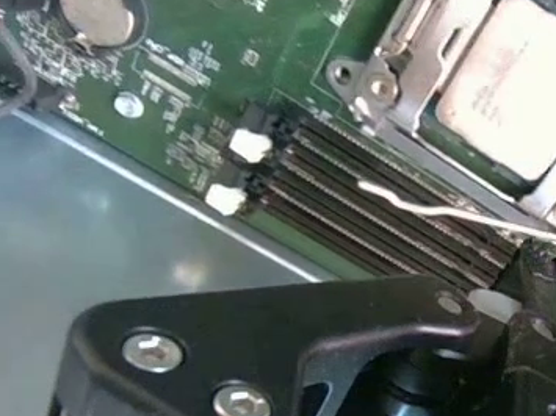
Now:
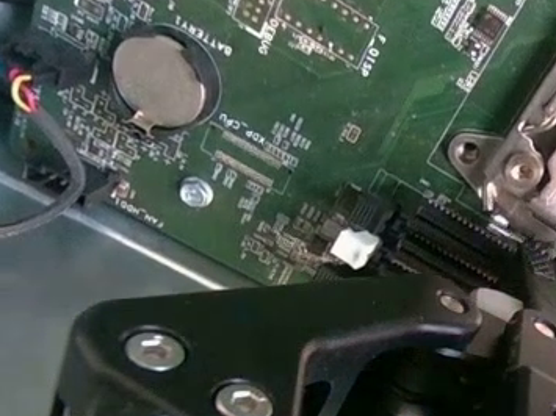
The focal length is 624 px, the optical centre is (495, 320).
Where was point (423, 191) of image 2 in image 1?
[309, 107]
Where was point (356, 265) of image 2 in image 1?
[252, 160]
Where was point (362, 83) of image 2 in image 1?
[257, 17]
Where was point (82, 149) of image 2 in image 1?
[36, 66]
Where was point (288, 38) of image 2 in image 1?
out of view
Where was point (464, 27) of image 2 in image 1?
out of view
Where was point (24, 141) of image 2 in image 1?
out of view
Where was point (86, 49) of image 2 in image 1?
out of view
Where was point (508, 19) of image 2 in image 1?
out of view
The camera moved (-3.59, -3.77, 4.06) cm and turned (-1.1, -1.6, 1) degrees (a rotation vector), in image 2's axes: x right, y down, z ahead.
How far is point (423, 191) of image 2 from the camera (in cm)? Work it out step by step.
In image 1: (309, 107)
Lens distortion: small
With the camera's turn undone = (309, 107) rotated by (1.1, 1.6, -1) degrees = (323, 98)
Disparity in x = 323 - 423 = -100 px
Pixels from centre = 323 - 495 = -172 px
Depth = (focal length * move right - pixels from centre * move ahead) / disparity = (624 * (-3.59) - (-172) * 4.06) / (-100) = (-2240.16 - (-698.32)) / (-100) = -1541.84 / (-100) = 15.4 cm
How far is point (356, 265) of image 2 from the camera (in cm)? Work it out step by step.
In image 1: (252, 160)
Lens distortion: small
With the camera's turn undone = (252, 160) rotated by (1.1, 1.6, -1) degrees = (268, 153)
Disparity in y = 153 - 265 = -112 px
Pixels from centre = 153 - 320 = -167 px
Depth = (focal length * move down - pixels from centre * move ahead) / disparity = (624 * (-3.77) - (-167) * 4.06) / (-112) = (-2352.48 - (-678.02)) / (-112) = -1674.46 / (-112) = 15.0 cm
